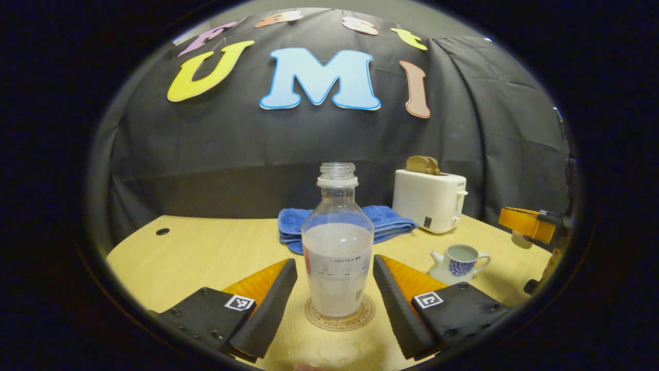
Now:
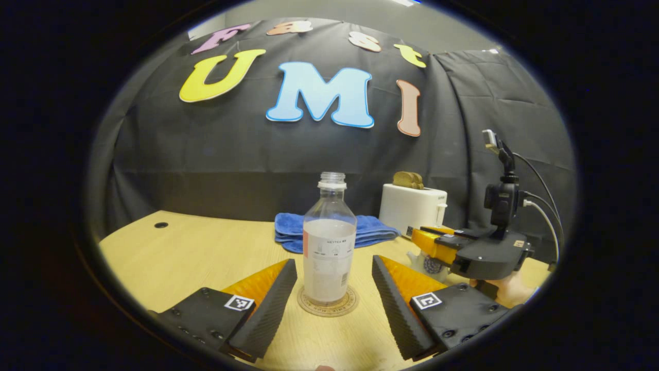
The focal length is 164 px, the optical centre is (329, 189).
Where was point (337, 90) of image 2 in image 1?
[337, 72]
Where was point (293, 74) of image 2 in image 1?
[286, 60]
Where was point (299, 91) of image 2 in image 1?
[295, 76]
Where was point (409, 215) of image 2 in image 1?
[425, 203]
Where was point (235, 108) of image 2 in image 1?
[226, 101]
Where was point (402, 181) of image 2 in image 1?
[417, 166]
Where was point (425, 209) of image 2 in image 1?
[443, 197]
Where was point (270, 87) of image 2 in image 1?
[262, 75]
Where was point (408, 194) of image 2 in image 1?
[423, 180]
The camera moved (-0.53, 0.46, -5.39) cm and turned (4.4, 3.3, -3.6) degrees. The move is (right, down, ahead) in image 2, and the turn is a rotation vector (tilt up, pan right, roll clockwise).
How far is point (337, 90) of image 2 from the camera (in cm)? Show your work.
In image 1: (337, 72)
Lens distortion: too large to triangulate
Depth by eye ≈ 53.5 cm
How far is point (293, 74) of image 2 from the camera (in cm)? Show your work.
In image 1: (286, 60)
Lens distortion: too large to triangulate
Depth by eye ≈ 48.7 cm
